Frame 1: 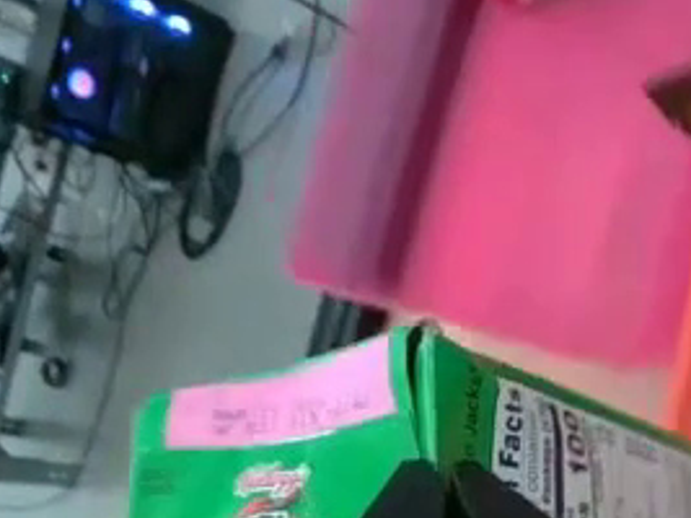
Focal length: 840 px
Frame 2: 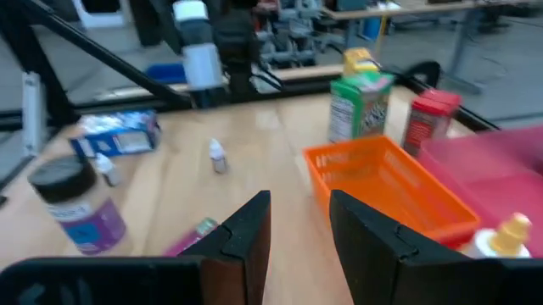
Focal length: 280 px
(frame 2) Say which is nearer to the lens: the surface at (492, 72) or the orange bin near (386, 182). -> the orange bin near (386, 182)
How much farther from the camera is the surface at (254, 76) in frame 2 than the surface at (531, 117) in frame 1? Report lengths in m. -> 0.21 metres
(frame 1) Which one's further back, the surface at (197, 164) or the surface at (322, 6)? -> the surface at (197, 164)
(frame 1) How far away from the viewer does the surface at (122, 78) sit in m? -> 2.33 metres
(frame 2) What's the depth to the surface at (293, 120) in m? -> 0.51 metres
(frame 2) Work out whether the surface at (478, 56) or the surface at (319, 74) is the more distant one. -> the surface at (478, 56)
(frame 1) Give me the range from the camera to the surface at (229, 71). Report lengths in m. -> 2.43 metres
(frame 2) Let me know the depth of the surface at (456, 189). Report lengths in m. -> 0.25 metres
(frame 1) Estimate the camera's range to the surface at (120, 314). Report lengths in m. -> 2.62 metres
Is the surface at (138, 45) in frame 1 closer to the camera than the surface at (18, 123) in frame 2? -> no
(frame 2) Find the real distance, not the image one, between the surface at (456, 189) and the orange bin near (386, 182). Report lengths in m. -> 0.10 metres
